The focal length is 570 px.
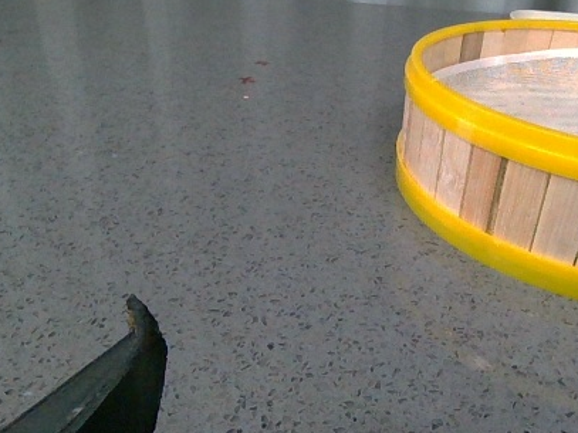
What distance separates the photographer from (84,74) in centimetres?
47.0

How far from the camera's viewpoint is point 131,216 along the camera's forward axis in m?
0.281

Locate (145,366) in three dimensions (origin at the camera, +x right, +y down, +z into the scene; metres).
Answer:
(-0.022, 0.024, 0.091)

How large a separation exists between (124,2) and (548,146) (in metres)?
0.655

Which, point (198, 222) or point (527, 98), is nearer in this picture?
point (198, 222)

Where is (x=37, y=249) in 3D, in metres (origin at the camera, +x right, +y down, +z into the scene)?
(-0.109, 0.014, 0.259)

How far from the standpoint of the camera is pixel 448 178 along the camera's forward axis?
248 millimetres

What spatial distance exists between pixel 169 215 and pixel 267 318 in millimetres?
92

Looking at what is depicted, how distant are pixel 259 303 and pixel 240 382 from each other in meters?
0.041

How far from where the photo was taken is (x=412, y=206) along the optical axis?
0.920 feet

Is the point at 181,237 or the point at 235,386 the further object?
the point at 181,237

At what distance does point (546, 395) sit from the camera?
0.180m

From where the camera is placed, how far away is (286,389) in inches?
7.33

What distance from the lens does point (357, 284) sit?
0.233 meters

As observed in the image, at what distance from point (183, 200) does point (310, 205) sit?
6.4cm

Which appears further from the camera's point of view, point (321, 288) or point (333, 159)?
point (333, 159)

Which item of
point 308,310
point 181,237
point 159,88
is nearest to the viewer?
point 308,310

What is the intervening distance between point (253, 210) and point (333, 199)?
0.137ft

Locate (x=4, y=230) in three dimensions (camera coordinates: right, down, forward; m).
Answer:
(-0.130, 0.007, 0.273)

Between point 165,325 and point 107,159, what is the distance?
153 millimetres

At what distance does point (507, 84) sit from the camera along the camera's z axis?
359 mm

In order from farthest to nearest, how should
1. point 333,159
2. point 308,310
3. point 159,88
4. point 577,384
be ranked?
point 159,88
point 333,159
point 308,310
point 577,384

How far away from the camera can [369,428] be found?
0.563 ft
